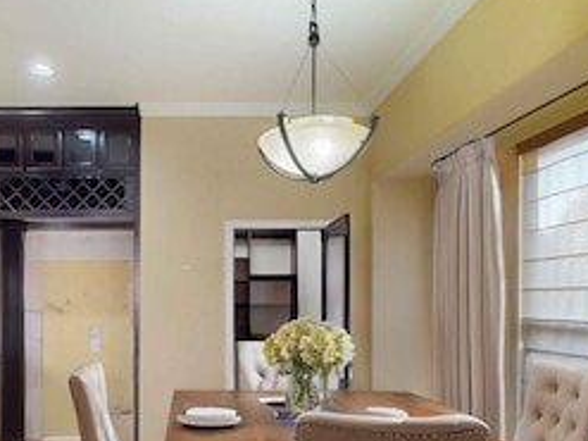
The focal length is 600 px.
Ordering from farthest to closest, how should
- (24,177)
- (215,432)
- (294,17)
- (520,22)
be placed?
(24,177) → (294,17) → (520,22) → (215,432)

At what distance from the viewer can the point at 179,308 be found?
458cm

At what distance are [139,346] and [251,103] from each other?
6.79 ft

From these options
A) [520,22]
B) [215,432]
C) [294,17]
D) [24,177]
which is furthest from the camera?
[24,177]

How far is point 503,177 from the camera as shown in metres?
3.84

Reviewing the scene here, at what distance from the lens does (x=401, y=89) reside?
4170 millimetres

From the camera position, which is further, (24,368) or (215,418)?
(24,368)

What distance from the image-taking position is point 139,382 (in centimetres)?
444

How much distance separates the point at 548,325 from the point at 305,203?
2018mm

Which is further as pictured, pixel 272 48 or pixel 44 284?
pixel 44 284

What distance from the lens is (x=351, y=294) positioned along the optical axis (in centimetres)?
466

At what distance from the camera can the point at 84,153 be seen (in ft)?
15.3

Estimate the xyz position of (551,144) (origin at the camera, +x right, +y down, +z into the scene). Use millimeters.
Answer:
(1321, -372, 3545)

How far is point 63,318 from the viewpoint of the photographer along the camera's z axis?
5.12 m

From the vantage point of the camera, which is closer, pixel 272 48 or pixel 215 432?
pixel 215 432

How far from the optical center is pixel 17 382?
4879 mm

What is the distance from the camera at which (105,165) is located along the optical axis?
468 cm

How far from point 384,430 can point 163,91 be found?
3535 mm

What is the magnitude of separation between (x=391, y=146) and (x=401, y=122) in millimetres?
223

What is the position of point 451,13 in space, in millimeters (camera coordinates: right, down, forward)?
(729, -992, 3289)

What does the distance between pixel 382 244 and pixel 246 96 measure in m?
1.49

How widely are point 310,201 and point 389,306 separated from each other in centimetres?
102

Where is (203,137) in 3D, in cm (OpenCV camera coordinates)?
(-75, -63, 478)
